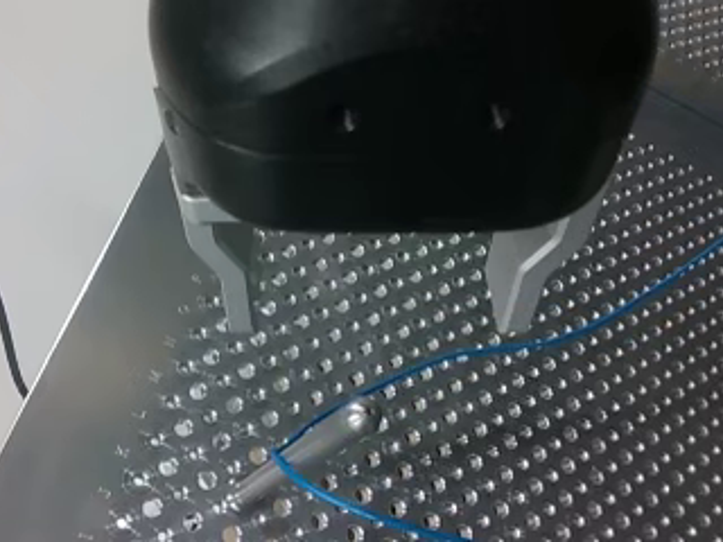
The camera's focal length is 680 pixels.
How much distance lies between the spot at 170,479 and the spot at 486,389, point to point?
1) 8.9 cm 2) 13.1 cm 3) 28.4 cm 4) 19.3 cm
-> 4
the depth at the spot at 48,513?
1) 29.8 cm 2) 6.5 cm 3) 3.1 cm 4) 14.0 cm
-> 1
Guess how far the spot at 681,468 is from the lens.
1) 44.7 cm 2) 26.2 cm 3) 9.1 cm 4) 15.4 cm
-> 1
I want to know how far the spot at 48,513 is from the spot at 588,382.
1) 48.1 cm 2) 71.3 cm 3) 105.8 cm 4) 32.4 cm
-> 4
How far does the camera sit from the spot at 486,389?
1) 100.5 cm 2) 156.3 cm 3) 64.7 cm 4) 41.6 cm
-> 4
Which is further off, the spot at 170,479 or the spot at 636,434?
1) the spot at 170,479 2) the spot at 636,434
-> 2
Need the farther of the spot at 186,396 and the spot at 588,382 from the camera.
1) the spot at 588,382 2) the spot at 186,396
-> 1
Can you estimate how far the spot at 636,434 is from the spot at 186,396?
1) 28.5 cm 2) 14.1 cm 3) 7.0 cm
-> 1
